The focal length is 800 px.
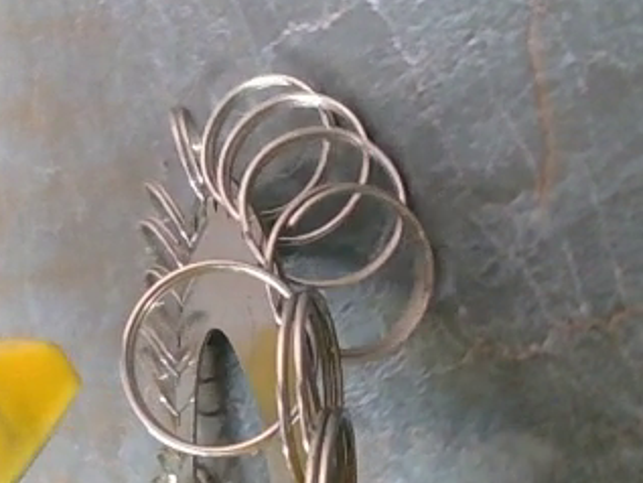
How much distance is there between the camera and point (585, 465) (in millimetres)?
89

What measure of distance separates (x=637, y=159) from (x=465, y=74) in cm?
2.6

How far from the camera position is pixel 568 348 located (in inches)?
3.47

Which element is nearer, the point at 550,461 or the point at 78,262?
the point at 550,461

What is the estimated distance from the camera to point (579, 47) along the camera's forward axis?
8.0cm

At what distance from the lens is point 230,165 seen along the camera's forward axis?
13.9 centimetres

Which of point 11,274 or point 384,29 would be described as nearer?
point 384,29

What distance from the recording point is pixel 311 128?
0.121m

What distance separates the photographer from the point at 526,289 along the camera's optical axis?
92 mm

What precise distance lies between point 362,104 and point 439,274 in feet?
0.090

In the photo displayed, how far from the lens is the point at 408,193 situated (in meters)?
0.110

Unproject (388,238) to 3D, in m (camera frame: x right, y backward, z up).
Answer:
(0.010, -0.116, 0.000)

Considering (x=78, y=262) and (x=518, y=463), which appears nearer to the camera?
(x=518, y=463)

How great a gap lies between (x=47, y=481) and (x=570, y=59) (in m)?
0.506

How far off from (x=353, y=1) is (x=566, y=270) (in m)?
0.050

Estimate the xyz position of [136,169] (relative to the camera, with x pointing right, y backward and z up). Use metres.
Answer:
(-0.048, -0.213, 0.019)

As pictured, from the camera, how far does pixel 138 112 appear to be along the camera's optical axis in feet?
0.662

